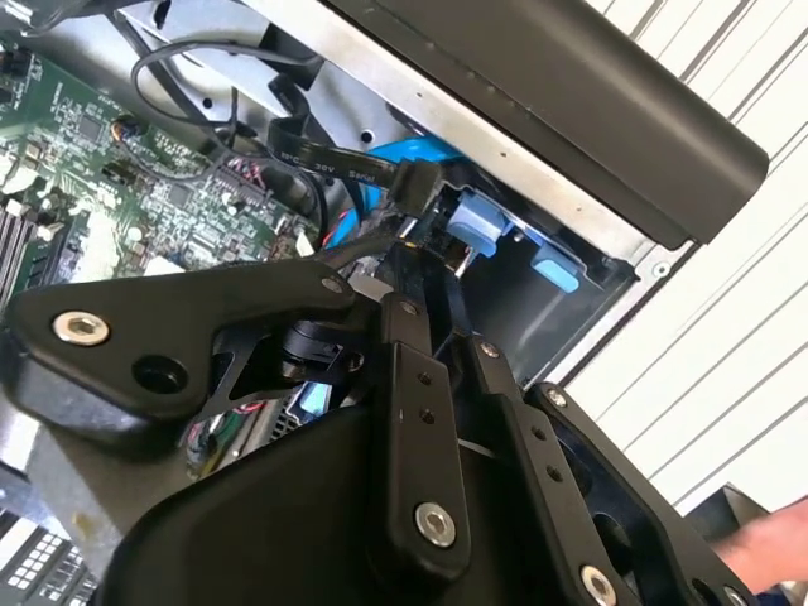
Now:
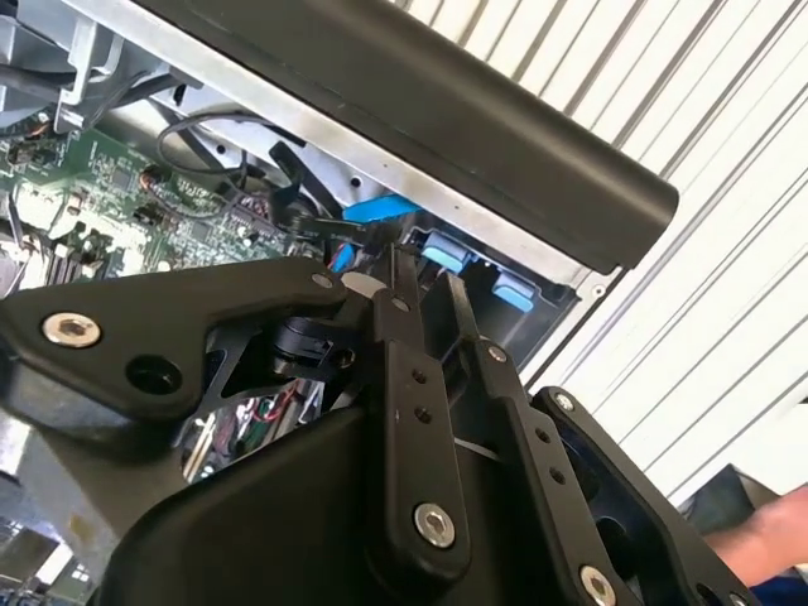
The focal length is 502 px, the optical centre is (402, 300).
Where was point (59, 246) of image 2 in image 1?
[12, 203]
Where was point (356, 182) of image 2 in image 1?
[367, 137]
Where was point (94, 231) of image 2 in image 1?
[55, 189]
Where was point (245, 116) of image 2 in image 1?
[240, 47]
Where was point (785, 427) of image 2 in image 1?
[784, 442]
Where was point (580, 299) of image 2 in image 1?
[638, 279]
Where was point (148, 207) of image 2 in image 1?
[119, 164]
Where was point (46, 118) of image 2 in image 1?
[0, 49]
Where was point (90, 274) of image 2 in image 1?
[47, 237]
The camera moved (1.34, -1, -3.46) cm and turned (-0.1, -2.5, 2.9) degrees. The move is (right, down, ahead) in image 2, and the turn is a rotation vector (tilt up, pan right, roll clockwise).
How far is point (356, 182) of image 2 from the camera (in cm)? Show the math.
In image 1: (367, 137)
Lens distortion: small
Without the rotation = (367, 137) rotated by (0.1, 2.5, -2.9) degrees = (381, 138)
Disparity in y = 138 - 182 = -44 px
Pixels from centre = 138 - 300 = -162 px
Depth = (focal length * move down - pixels from centre * move ahead) / disparity = (502 * (-1) - (-162) * (-3.46)) / (-44) = (-502 - 560.52) / (-44) = -1062.52 / (-44) = 24.1 cm
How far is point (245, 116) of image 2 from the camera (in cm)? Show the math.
In image 1: (240, 47)
Lens distortion: small
Without the rotation = (240, 47) rotated by (0.1, 2.5, -2.9) degrees = (251, 57)
Disparity in y = 57 - 116 = -59 px
Pixels from centre = 57 - 300 = -243 px
Depth = (focal length * move down - pixels from centre * move ahead) / disparity = (502 * (-1) - (-243) * (-3.46)) / (-59) = (-502 - 840.78) / (-59) = -1342.78 / (-59) = 22.8 cm
